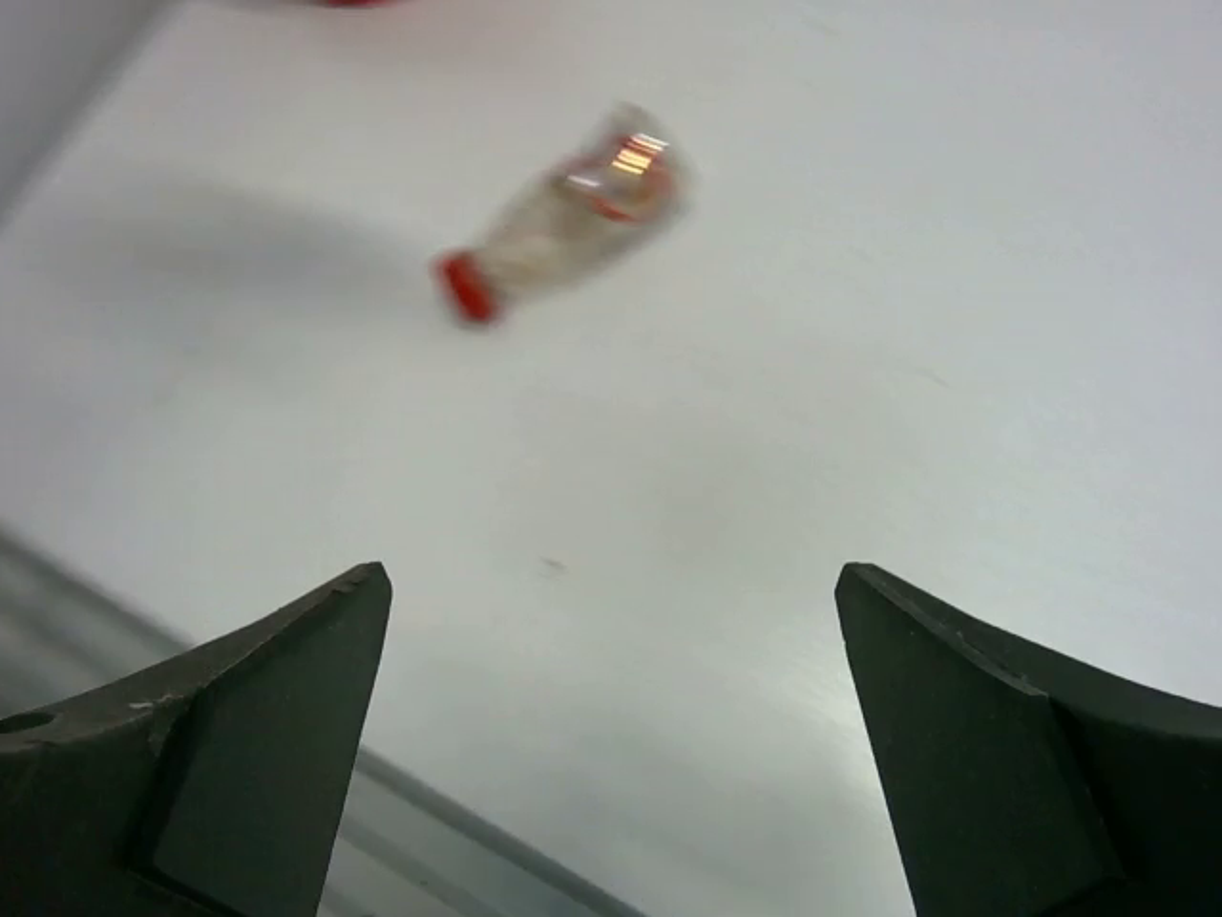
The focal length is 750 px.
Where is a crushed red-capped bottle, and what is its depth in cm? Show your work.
Pixel: (621, 186)
Endpoints: (532, 187), (596, 263)
Size in pixels = √((596 − 532)² + (263 − 187)²) = 99 px
True size ≈ 5.7 cm
Depth = focal length × true size ÷ size in pixels = 750 × 5.7 ÷ 99 = 43.2 cm
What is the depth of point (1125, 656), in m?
0.30
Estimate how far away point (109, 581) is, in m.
0.43
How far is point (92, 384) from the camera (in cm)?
49.9
